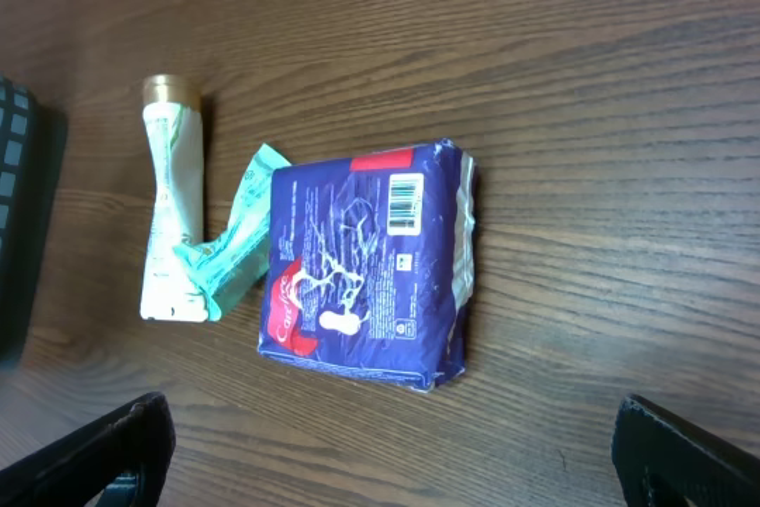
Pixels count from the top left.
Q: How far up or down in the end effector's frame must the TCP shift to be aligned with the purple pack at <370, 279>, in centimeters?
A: Down by 4.4 cm.
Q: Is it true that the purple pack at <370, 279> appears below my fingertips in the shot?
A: No.
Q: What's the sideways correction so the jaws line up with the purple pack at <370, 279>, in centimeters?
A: Left by 1.1 cm.
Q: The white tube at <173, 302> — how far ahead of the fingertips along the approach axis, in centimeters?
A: 23.7 cm.
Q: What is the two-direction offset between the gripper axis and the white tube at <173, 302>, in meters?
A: Left by 0.172 m, down by 0.114 m.
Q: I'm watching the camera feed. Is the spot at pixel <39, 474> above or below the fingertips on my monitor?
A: Below.
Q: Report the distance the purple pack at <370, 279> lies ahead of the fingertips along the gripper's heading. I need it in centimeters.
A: 14.5 cm.
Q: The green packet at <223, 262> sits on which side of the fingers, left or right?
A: Left.
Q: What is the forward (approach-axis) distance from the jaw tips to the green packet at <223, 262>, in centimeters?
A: 22.4 cm.
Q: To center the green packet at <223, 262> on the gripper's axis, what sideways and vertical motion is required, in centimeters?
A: Left by 12.2 cm, down by 7.3 cm.
